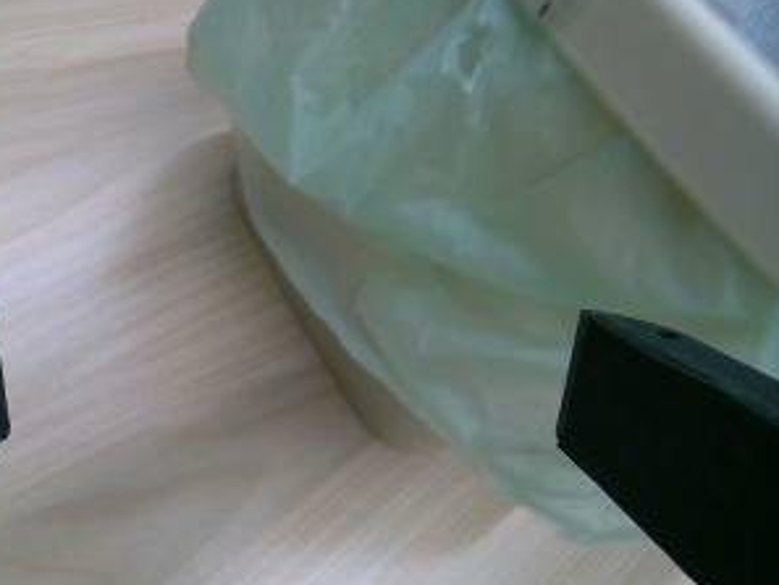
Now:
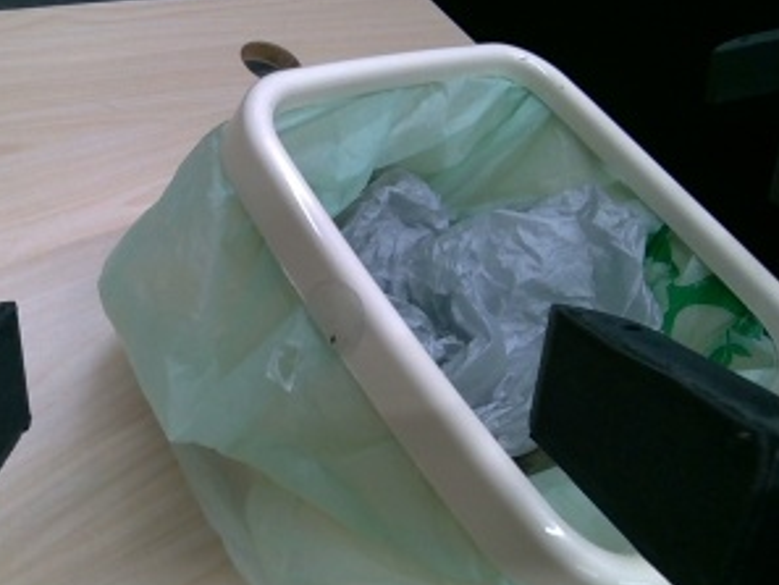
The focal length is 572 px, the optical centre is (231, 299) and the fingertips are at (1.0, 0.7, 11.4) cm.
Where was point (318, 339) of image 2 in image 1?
[515, 18]
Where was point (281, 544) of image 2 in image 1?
[414, 321]
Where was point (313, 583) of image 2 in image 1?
[461, 354]
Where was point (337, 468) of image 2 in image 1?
[507, 212]
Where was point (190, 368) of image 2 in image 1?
[318, 98]
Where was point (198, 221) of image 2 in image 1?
out of view
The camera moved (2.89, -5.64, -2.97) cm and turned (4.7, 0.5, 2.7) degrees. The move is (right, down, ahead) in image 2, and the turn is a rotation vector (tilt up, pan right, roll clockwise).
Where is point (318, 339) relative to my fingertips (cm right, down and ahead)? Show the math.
In image 1: (515, 18)
Lens distortion: small
Corrected for the turn = (515, 18) rotated by (-4.7, -0.5, -2.7) degrees = (487, 63)
Parallax in y = 63 - 339 = -276 px
Pixels from centre = 63 - 299 = -236 px
Depth = (focal length * move down - pixels from centre * move ahead) / parallax = (572 * (-5.64) - (-236) * (-2.97)) / (-276) = (-3226.08 - 700.92) / (-276) = -3927 / (-276) = 14.2 cm
Right of the camera = (x - centre x) * depth / focal length = (318 - 231) * 14.2 / 572 = 2.2 cm
Down from the camera = (y - centre y) * depth / focal length = (339 - 299) * 14.2 / 572 = 1.0 cm
From the fingertips = (right, down, depth) - fingertips = (2.2, 1.0, 14.2) - (1.0, 0.7, 11.4) = (1.2, 0.3, 2.8) cm
If I closed now, would that point be between the fingertips? no
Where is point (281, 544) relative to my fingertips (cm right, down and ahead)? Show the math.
In image 1: (414, 321)
Lens distortion: small
Corrected for the turn = (414, 321) rotated by (-4.7, -0.5, -2.7) degrees = (412, 360)
Parallax in y = 360 - 544 = -184 px
Pixels from centre = 360 - 299 = 61 px
Depth = (focal length * move down - pixels from centre * move ahead) / parallax = (572 * (-5.64) - 61 * (-2.97)) / (-184) = (-3226.08 - (-181.17)) / (-184) = -3044.91 / (-184) = 16.5 cm
Right of the camera = (x - centre x) * depth / focal length = (281 - 231) * 16.5 / 572 = 1.4 cm
Down from the camera = (y - centre y) * depth / focal length = (544 - 299) * 16.5 / 572 = 7.1 cm
From the fingertips = (right, down, depth) - fingertips = (1.4, 7.1, 16.5) - (1.0, 0.7, 11.4) = (0.4, 6.4, 5.1) cm
If I closed now, would that point be between the fingertips? no
